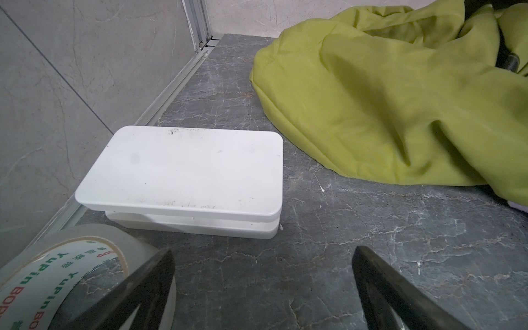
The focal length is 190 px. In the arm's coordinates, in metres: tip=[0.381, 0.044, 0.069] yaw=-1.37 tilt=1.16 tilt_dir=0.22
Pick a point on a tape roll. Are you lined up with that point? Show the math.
Tape roll: at (52, 258)
Spot straight below the gripper: (265, 283)
Error right in the image ≈ -0.134 m
Error up in the image ≈ 0.009 m
Image right, in the arm's axes = (cos(yaw), sin(yaw)) = (cos(-1.37), sin(-1.37)) = (0.199, -0.980)
Image up, in the arm's axes = (-sin(yaw), cos(yaw)) = (0.980, 0.199)
Move = error right · image right + error up · image up = -0.134 · (0.199, -0.980) + 0.009 · (0.980, 0.199) = (-0.018, 0.133) m
Target = tip + move = (0.381, 0.044) + (-0.018, 0.133) = (0.363, 0.177) m
Length of the move = √((-0.018)² + 0.133²) = 0.134 m
Lined up (within 0.02 m)? 0.134 ≥ 0.02, so no
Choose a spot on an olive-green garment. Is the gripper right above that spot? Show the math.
Olive-green garment: at (382, 87)
Spot straight below the gripper: (265, 283)
Error right in the image ≈ 0.104 m
Error up in the image ≈ 0.123 m
Image right, in the arm's axes = (cos(yaw), sin(yaw)) = (cos(-1.37), sin(-1.37)) = (0.199, -0.980)
Image up, in the arm's axes = (-sin(yaw), cos(yaw)) = (0.980, 0.199)
Move = error right · image right + error up · image up = 0.104 · (0.199, -0.980) + 0.123 · (0.980, 0.199) = (0.141, -0.077) m
Target = tip + move = (0.381, 0.044) + (0.141, -0.077) = (0.522, -0.033) m
Length of the move = √(0.141² + (-0.077)²) = 0.161 m
Lined up (within 0.02 m)? 0.161 ≥ 0.02, so no
